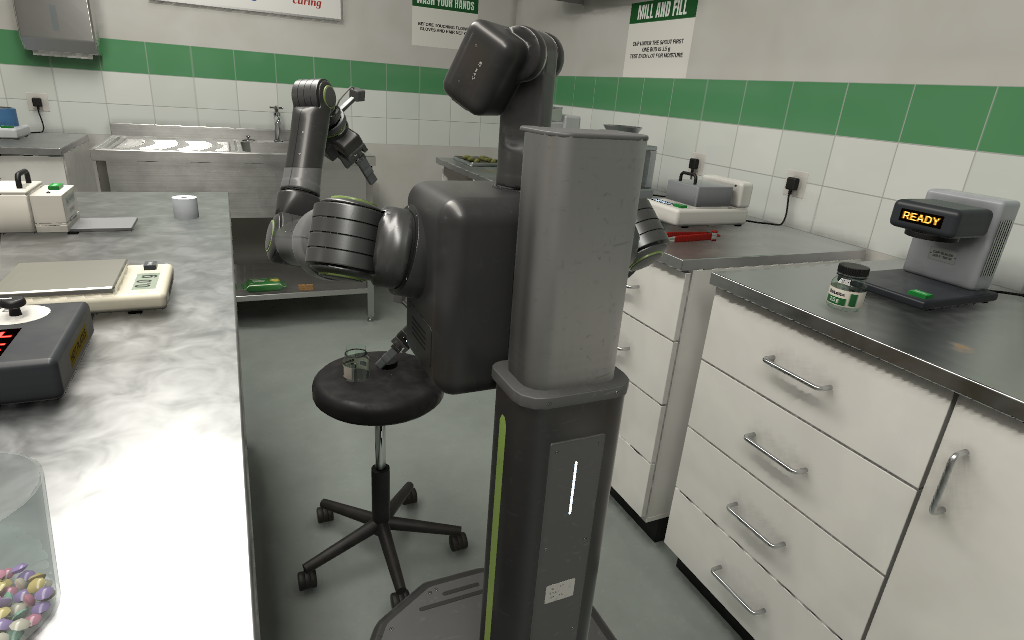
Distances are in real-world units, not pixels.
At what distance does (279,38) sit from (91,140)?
3.527ft

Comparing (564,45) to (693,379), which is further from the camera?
(564,45)

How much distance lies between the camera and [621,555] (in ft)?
5.786

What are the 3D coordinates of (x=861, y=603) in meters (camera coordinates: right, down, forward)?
(0.659, 0.535, 1.125)

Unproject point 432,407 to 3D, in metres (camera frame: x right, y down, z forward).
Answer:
(-0.194, 0.214, 1.458)

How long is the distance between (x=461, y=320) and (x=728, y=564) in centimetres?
107.4

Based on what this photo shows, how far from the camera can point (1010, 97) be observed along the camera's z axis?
1.392 meters

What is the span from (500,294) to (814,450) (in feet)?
2.633

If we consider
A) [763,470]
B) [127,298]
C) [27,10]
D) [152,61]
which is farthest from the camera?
[152,61]

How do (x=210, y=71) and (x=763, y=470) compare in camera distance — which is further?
(x=210, y=71)

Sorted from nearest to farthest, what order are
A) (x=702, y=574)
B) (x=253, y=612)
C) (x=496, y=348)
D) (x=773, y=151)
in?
(x=253, y=612) < (x=496, y=348) < (x=702, y=574) < (x=773, y=151)

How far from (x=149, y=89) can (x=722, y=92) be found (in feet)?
9.057

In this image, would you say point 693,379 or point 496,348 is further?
point 693,379

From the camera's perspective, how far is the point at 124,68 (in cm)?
295.3

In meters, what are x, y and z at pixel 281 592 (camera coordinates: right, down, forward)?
(-0.598, 0.707, 1.549)

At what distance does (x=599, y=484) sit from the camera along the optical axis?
798 millimetres

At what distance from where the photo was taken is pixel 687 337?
1.566 metres

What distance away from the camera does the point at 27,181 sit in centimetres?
129.0

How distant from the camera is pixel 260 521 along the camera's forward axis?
1787mm

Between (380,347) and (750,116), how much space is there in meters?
1.956

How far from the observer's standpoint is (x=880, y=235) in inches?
66.99

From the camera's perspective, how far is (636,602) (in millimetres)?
1603

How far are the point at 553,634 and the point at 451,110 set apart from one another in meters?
3.348
